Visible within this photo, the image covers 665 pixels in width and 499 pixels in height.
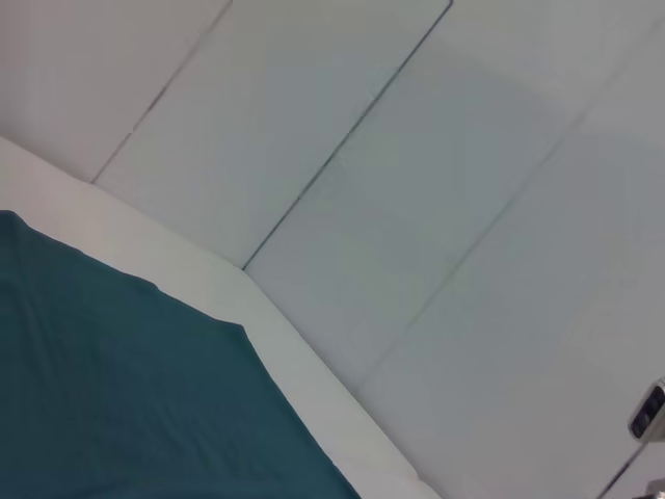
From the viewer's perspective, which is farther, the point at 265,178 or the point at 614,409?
the point at 265,178

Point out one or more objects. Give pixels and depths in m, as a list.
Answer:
- shirt (115, 395): 0.509 m

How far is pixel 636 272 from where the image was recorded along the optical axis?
0.914 m

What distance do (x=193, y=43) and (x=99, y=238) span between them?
14.68 inches

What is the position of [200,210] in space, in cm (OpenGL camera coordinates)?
(-23.7, 8.2, -118.9)

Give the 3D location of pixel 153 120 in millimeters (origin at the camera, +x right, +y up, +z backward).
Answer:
(-282, 219, -1039)

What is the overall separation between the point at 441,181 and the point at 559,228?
0.769ft

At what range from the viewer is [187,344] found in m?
0.717

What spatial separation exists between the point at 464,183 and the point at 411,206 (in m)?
0.104

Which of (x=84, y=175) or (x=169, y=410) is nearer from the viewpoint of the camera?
(x=169, y=410)

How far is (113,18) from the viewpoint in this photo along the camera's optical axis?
91.5cm

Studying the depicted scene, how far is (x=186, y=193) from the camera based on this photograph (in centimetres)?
115.2

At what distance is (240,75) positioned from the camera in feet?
3.560

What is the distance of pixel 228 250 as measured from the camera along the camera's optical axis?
1283 millimetres

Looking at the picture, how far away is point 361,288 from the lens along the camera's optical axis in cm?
116.7

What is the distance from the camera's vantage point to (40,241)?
66.3 centimetres

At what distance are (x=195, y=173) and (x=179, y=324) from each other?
45.8cm

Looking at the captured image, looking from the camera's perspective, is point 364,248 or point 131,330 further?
point 364,248
